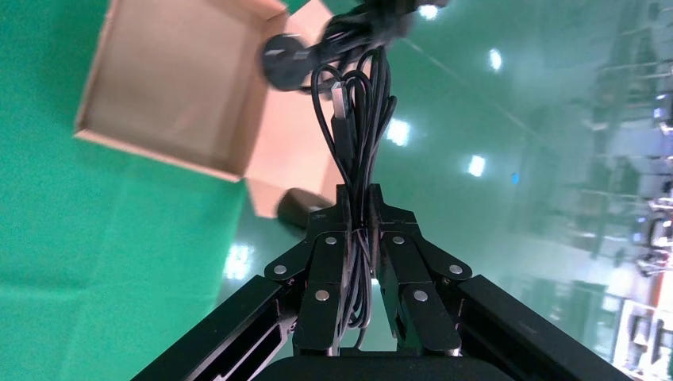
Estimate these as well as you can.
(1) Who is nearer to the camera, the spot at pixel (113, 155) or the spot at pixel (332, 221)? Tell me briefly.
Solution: That's the spot at pixel (332, 221).
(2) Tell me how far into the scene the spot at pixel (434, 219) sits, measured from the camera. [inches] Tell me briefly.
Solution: 31.7 in.
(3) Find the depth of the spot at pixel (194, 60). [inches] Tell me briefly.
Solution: Somewhere near 17.2 in.
